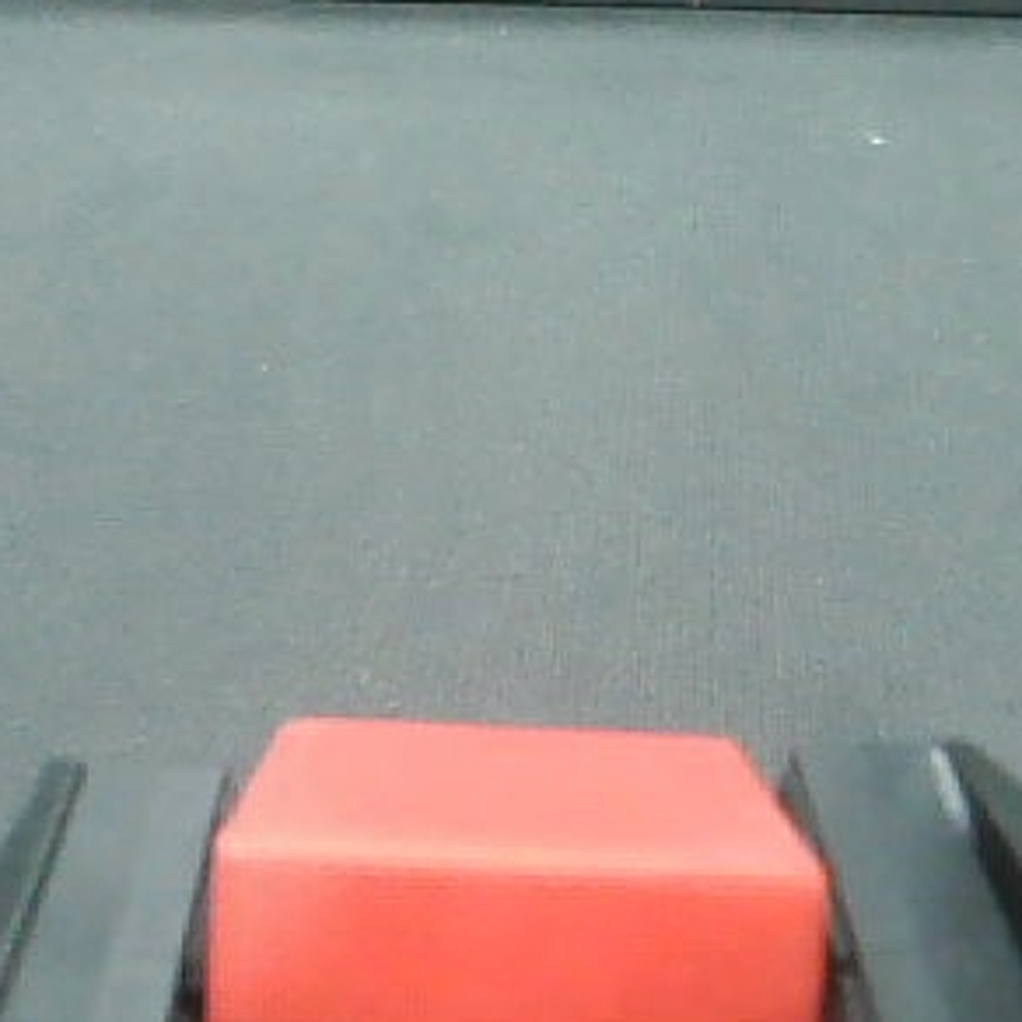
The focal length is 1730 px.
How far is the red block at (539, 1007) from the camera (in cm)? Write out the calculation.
Real size ≈ 3.2 cm
Endpoints: (208, 1007), (817, 1007)
Apparent size = 817 - 208 = 609 px
Depth = focal length · real size / apparent size = 1730 · 3.2 / 609 = 9.1 cm
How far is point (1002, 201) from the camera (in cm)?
80.0
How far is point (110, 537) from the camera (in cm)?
59.8
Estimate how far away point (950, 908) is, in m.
0.092
